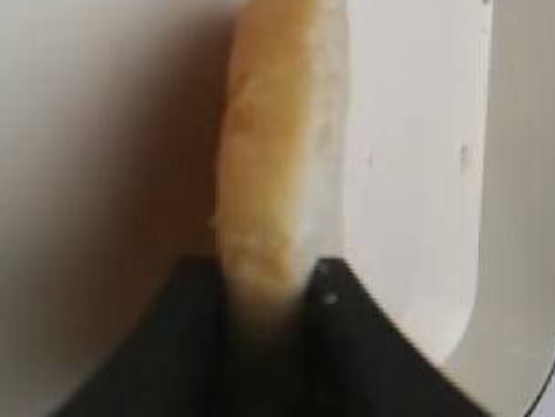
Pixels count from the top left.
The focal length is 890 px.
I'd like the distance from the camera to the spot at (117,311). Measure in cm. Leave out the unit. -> 16.4
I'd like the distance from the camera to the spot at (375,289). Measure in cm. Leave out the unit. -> 22.6
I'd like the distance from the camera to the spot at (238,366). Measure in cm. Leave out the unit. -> 11.3
